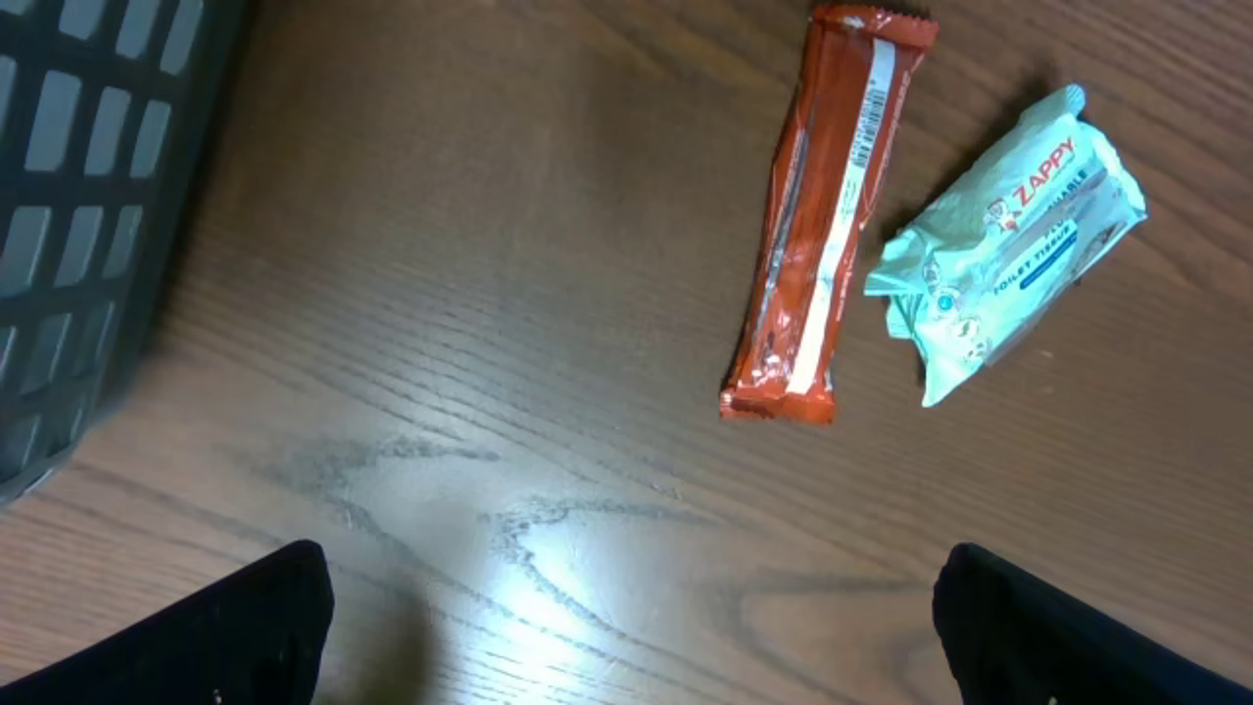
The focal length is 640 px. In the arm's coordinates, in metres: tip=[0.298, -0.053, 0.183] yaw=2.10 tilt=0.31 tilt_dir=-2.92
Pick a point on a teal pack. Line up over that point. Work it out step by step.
Teal pack: at (1042, 206)
Where the gripper would land: (587, 360)
Gap right in the image ≈ 0.175 m
Gap up in the image ≈ 0.067 m
Image right, in the arm's axes = (cos(yaw), sin(yaw)) = (cos(2.10), sin(2.10)) = (-0.505, 0.863)
Image up, in the arm's axes = (-sin(yaw), cos(yaw)) = (-0.863, -0.505)
Move = gap right × image right + gap up × image up = 0.175 × (-0.505, 0.863) + 0.067 × (-0.863, -0.505) = (-0.146, 0.117) m
Goal = tip + move = (0.298, -0.053) + (-0.146, 0.117) = (0.152, 0.064) m
Length of the move = √((-0.146)² + 0.117²) = 0.187 m
Lined up to begin with (within 0.02 m)? 0.187 ≥ 0.02, so no
